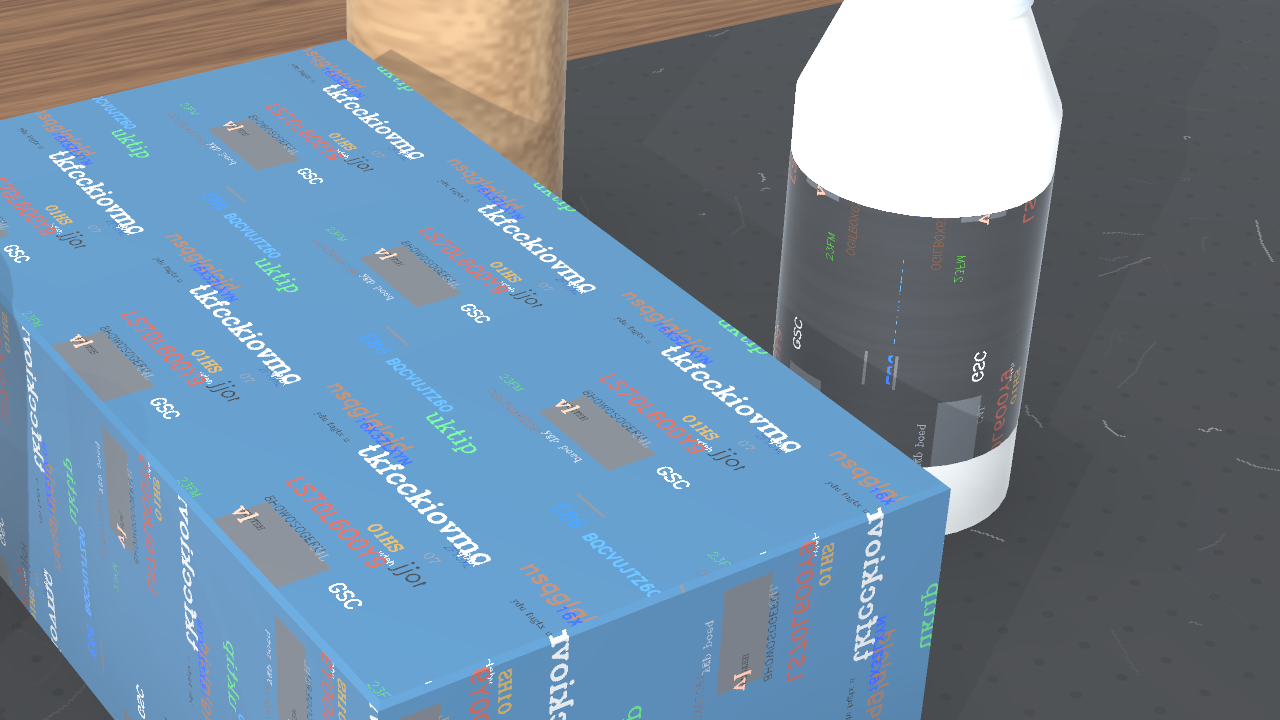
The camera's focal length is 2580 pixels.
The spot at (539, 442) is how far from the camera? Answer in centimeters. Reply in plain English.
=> The depth at the spot at (539, 442) is 35.8 centimeters.
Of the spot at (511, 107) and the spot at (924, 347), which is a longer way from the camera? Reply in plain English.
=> Depth comparison of the spot at (511, 107) and the spot at (924, 347): the farther is the spot at (511, 107).
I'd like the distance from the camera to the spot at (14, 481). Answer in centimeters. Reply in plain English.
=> The z-distance from the camera to the spot at (14, 481) is 40.3 centimeters.
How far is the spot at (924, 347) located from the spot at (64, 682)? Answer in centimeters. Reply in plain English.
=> The spot at (64, 682) lies at a distance from the spot at (924, 347) of about 14.8 centimeters.
